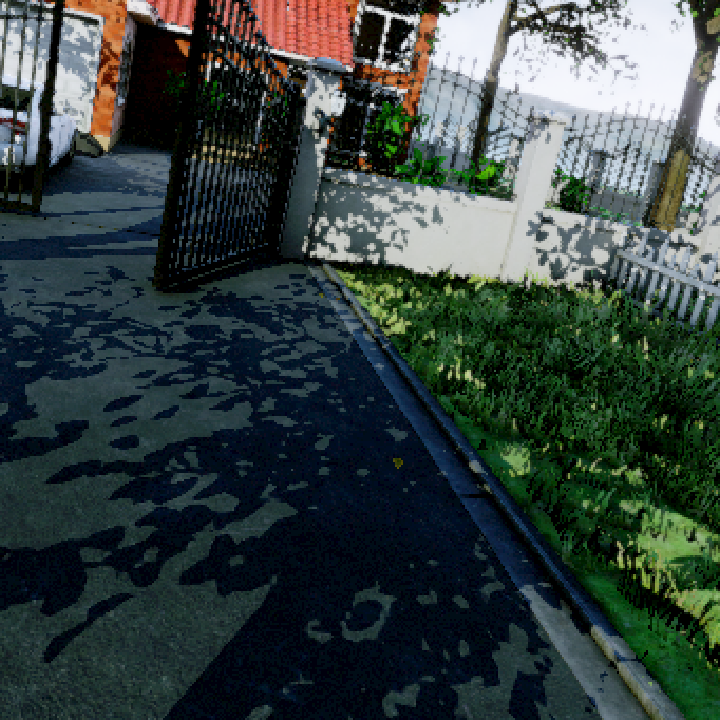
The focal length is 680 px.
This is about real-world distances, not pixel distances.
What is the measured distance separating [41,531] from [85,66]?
1384cm

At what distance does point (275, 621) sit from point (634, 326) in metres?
7.13

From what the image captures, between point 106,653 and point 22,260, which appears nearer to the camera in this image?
point 106,653

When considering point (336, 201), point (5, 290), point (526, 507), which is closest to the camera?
point (526, 507)

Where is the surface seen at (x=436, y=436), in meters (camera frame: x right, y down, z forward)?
(0.53, 0.49, 4.85)

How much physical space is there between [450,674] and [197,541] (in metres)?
1.22

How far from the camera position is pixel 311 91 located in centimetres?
809

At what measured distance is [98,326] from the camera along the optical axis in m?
5.29

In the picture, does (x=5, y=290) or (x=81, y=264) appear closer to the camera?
(x=5, y=290)

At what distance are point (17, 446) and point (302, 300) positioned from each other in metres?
3.90

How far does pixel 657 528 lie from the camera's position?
4.25 metres

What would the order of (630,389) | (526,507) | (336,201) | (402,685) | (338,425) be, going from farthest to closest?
1. (336,201)
2. (630,389)
3. (338,425)
4. (526,507)
5. (402,685)

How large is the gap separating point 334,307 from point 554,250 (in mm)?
4322

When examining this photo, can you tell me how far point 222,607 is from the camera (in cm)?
291

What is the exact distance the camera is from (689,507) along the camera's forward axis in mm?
4518

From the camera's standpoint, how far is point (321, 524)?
3.57 m

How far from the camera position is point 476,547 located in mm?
3720

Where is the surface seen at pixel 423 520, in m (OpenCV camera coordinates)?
(0.34, 0.82, 3.82)

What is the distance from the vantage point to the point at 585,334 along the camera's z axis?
25.8 ft

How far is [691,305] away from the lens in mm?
9095

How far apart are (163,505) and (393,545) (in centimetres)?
114

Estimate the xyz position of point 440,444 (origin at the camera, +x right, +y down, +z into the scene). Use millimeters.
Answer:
(544, 533, 4742)

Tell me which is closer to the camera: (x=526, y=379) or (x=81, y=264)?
(x=526, y=379)
